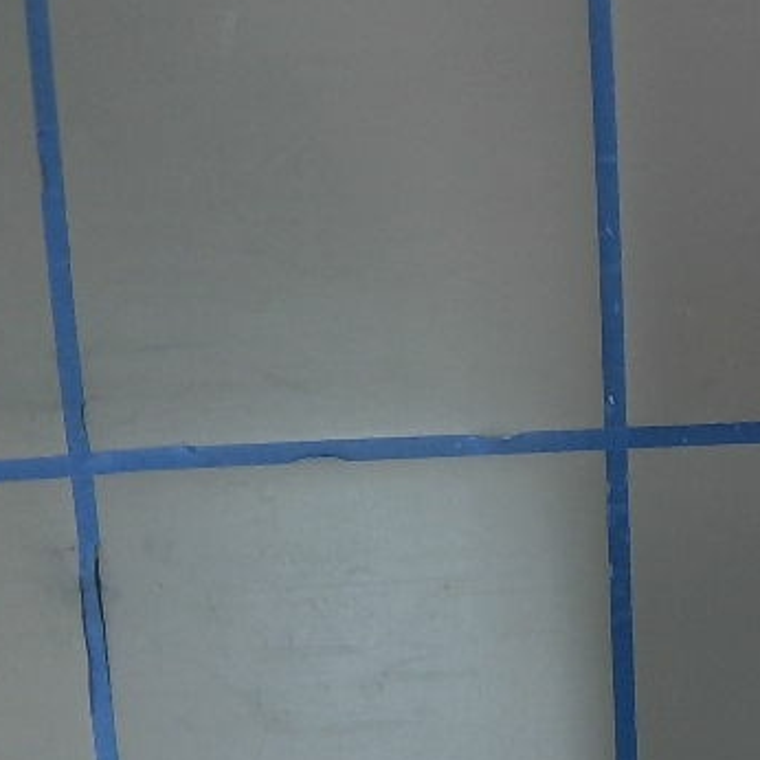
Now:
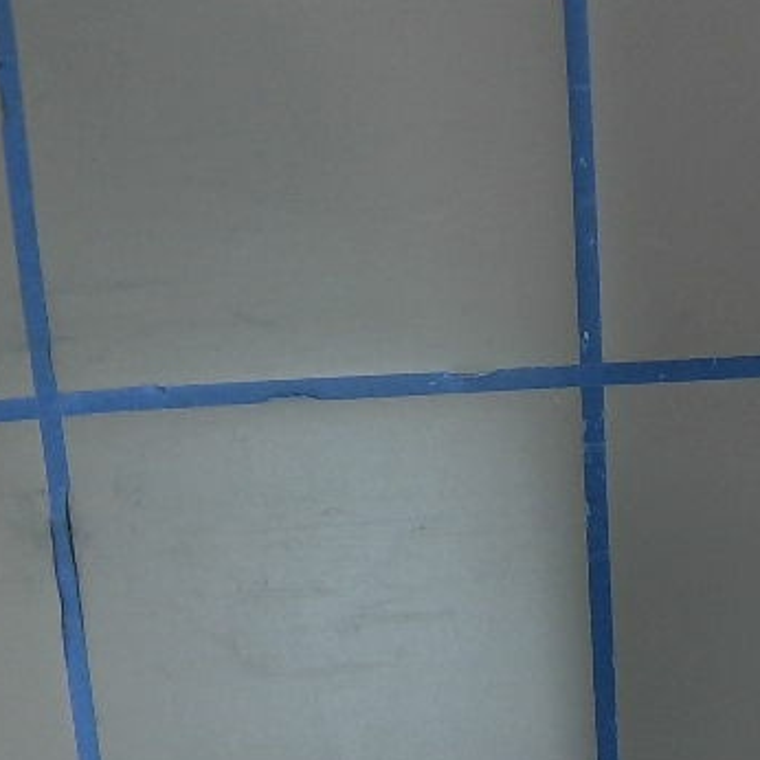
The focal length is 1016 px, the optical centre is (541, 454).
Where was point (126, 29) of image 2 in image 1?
[164, 99]
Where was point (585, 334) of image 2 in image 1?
[610, 399]
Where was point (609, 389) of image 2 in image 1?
[633, 453]
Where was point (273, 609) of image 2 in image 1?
[298, 667]
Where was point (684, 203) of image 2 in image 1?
[708, 271]
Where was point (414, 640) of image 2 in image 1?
[437, 698]
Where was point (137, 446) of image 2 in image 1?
[167, 505]
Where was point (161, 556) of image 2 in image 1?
[188, 613]
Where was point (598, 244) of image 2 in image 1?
[623, 311]
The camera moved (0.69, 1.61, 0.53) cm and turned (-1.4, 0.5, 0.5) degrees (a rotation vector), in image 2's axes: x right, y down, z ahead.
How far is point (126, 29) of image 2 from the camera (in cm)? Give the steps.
Match in image 1: (164, 99)
Lens distortion: small
Corrected for the turn = (164, 99) rotated by (1.4, -0.5, -0.5) degrees = (147, 73)
Parallax in y = 73 - 29 = 44 px
Pixels from centre = 73 - 454 = -381 px
Depth = (focal length * move down - pixels from centre * move ahead) / parallax = (1016 * 1.61 - (-381) * 0.53) / 44 = (1635.76 - (-201.93)) / 44 = 1837.69 / 44 = 41.8 cm
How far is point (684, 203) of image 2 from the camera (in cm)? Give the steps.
Match in image 1: (708, 271)
Lens distortion: small
Corrected for the turn = (708, 271) rotated by (1.4, -0.5, -0.5) degrees = (698, 244)
Parallax in y = 244 - 203 = 41 px
Pixels from centre = 244 - 454 = -210 px
Depth = (focal length * move down - pixels from centre * move ahead) / parallax = (1016 * 1.61 - (-210) * 0.53) / 41 = (1635.76 - (-111.3)) / 41 = 1747.06 / 41 = 42.6 cm
